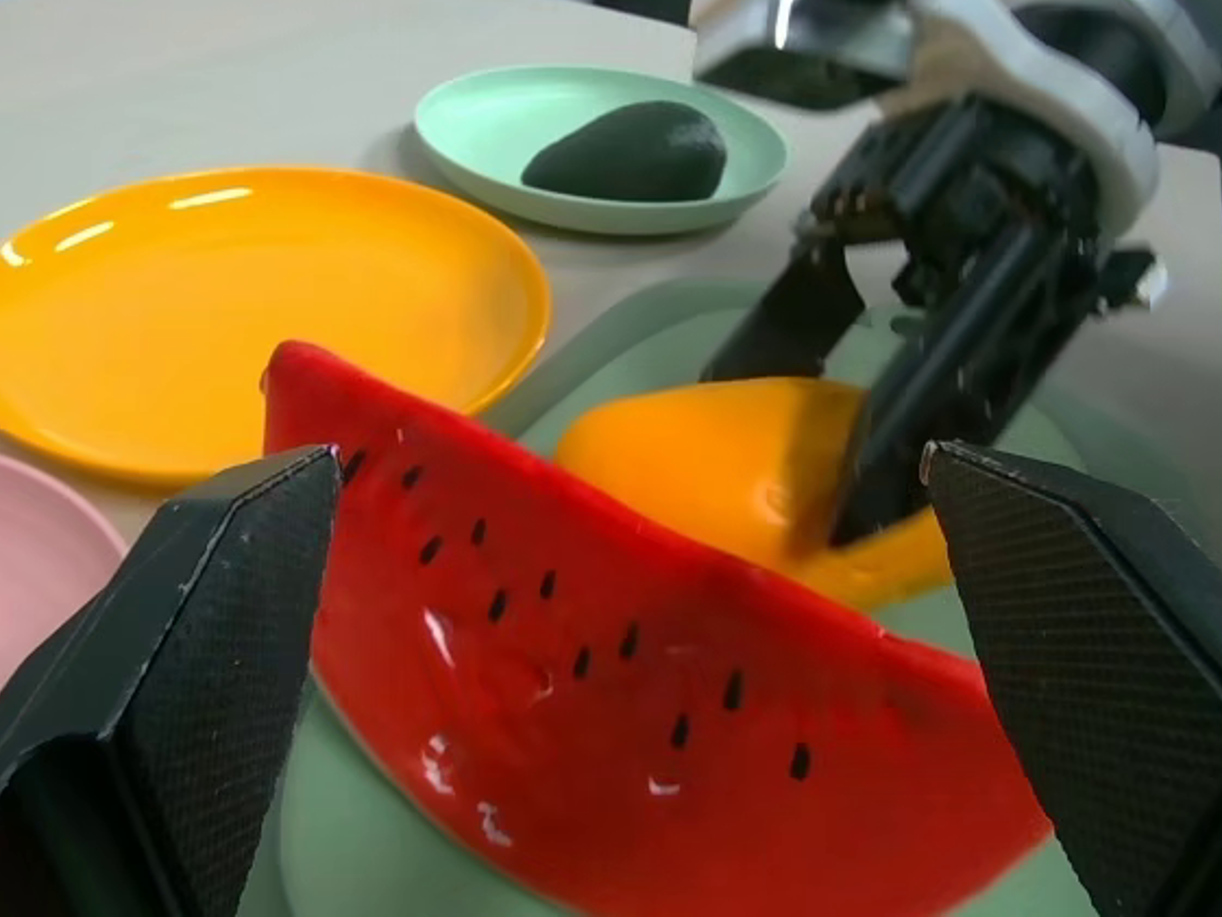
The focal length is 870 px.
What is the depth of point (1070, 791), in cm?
7.4
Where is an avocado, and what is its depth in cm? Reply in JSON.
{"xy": [648, 153], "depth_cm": 38.1}
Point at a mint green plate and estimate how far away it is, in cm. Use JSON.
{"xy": [482, 123], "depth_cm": 46.0}
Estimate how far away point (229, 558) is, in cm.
7.2
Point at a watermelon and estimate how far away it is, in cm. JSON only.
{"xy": [628, 711], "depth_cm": 13.0}
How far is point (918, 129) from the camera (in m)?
0.19
